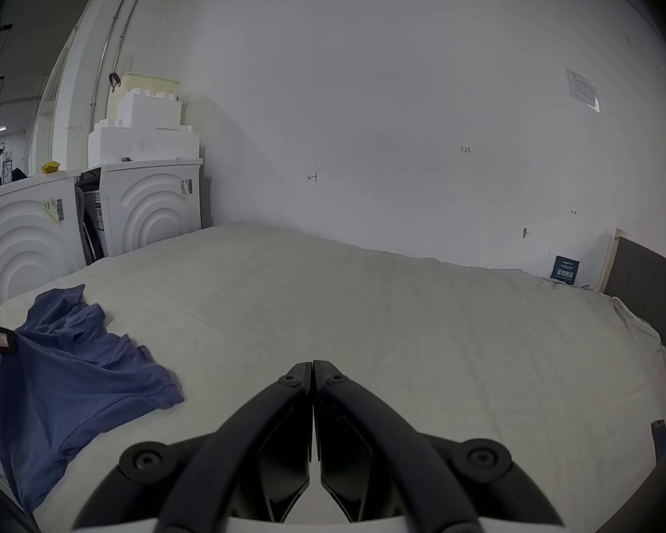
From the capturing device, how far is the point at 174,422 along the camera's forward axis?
0.649ft

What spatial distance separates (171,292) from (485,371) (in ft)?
2.14

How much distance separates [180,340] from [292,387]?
1.152 ft

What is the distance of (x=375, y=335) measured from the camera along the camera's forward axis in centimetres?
41.3

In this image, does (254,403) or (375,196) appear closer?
(254,403)

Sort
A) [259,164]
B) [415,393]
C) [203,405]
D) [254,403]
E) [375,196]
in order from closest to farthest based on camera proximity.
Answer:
[254,403], [203,405], [415,393], [375,196], [259,164]

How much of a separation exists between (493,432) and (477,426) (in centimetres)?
2.8

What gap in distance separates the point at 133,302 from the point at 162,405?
0.969ft

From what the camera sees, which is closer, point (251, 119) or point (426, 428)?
point (426, 428)

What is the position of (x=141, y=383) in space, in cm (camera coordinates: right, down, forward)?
(-25.9, 16.4, 22.4)

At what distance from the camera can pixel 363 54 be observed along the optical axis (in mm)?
742

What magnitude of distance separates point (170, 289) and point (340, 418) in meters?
0.55

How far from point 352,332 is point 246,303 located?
0.23m

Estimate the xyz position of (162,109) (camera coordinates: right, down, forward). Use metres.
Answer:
(-0.780, -0.731, 0.735)

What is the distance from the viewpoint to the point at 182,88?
101.3cm

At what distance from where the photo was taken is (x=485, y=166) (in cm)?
78.3

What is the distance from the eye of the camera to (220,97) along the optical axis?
98.1 cm

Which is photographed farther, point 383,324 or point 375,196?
point 375,196

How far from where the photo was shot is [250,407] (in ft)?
0.22

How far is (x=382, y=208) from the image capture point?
0.96 metres

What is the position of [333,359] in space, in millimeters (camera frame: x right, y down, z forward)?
(2, 144, 347)

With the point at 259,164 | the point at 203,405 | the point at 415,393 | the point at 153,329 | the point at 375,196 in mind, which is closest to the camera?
the point at 203,405

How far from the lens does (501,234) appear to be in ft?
2.78
